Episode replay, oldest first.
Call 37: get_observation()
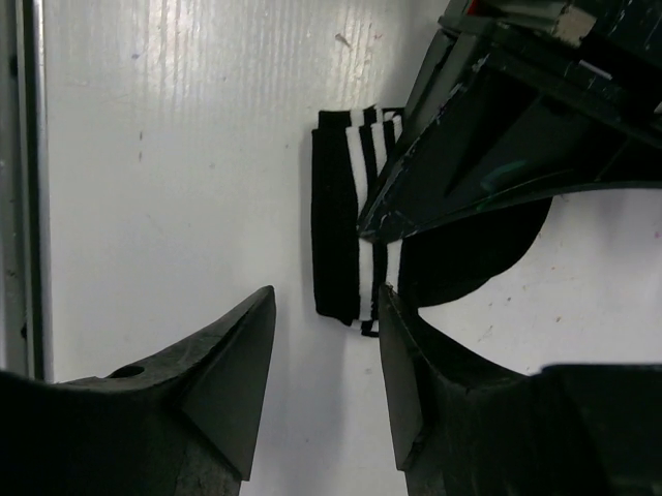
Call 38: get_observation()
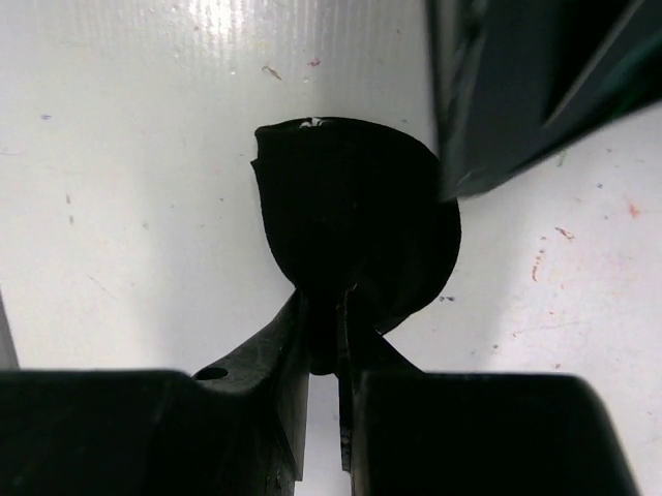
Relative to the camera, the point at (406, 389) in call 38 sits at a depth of 0.033 meters.
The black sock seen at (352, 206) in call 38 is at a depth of 0.131 meters.
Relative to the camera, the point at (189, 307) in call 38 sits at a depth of 0.165 meters.
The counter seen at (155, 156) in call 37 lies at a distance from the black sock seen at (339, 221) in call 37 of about 0.077 meters.
